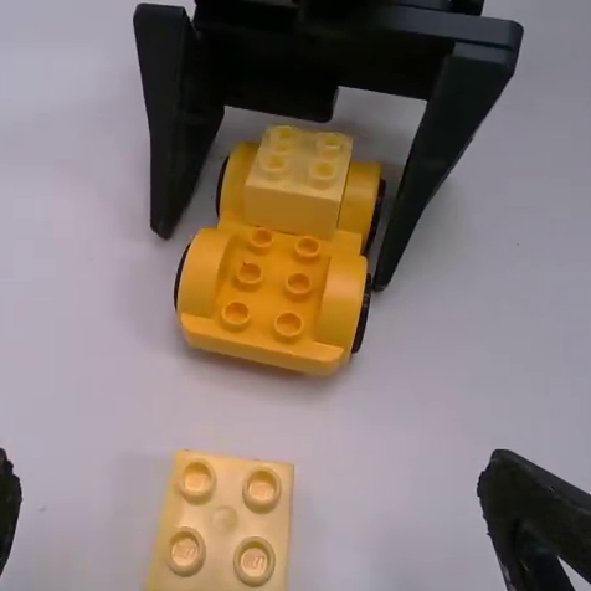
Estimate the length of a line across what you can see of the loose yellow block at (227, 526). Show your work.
Actual size ≈ 3.1 cm
Edges: (159, 522), (289, 530)
Size in pixels = √((289 - 159)² + (530 - 522)²) = 130 px
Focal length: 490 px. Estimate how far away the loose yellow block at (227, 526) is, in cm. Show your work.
Depth = focal length × actual size / size in pixels = 490 × 3.1 / 130 = 11.7 cm
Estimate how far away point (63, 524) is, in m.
0.135
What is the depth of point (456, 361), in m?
0.165
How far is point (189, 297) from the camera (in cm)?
15.0
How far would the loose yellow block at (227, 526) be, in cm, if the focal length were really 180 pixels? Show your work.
Depth = focal length × actual size / size in pixels = 180 × 3.1 / 130 = 4.3 cm
